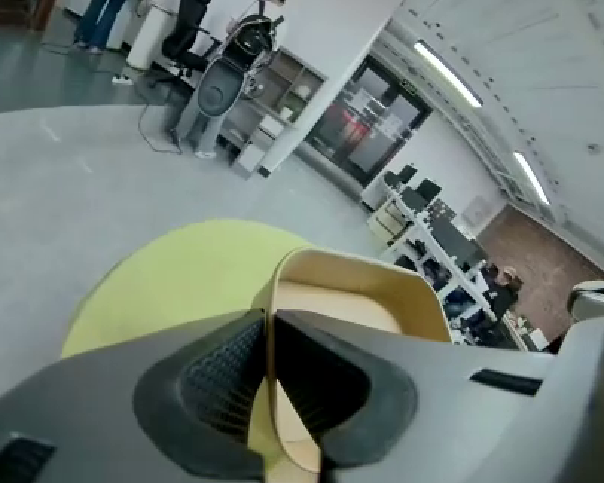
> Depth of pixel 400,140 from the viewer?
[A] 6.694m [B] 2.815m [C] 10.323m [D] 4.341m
[D]
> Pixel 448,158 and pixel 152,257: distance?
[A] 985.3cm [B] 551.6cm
[B]
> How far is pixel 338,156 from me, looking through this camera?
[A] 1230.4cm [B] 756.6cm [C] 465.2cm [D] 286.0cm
[C]
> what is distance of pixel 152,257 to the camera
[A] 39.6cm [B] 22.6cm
[B]
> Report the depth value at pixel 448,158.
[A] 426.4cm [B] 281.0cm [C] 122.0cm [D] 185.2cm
[A]
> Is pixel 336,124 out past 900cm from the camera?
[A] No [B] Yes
[A]
